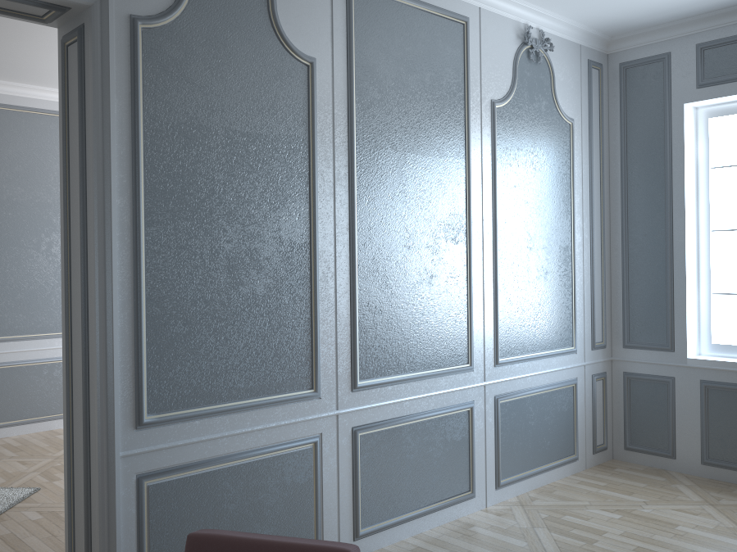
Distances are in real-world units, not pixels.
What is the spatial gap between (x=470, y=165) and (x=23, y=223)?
3.80 metres

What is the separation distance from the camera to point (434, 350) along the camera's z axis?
3.60 meters

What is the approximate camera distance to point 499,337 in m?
3.95

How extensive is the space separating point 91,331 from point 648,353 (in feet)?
11.3

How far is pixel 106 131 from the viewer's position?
2.47m

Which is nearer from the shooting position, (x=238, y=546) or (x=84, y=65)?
(x=238, y=546)

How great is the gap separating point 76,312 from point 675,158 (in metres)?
3.55

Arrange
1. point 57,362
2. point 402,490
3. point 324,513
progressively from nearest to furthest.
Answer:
point 324,513
point 402,490
point 57,362

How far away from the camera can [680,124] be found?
4398 mm

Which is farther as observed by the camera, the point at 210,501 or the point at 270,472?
the point at 270,472

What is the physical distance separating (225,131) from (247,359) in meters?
0.89

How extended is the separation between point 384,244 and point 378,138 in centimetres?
49

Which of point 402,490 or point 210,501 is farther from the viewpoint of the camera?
point 402,490

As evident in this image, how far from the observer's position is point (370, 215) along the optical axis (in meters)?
3.30

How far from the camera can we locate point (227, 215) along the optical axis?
2.79 meters

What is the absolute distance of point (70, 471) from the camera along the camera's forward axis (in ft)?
8.61

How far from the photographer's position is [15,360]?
18.7 ft

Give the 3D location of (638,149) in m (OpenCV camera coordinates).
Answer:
(1.72, -0.81, 4.60)

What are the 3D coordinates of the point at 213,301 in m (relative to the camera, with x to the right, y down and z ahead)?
(-0.58, 0.10, 2.75)

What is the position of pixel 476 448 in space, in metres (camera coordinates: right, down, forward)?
(0.57, 0.90, 3.82)

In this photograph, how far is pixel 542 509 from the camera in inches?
151

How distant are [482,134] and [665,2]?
131 centimetres

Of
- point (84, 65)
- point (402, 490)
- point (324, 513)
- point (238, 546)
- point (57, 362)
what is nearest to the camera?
point (238, 546)
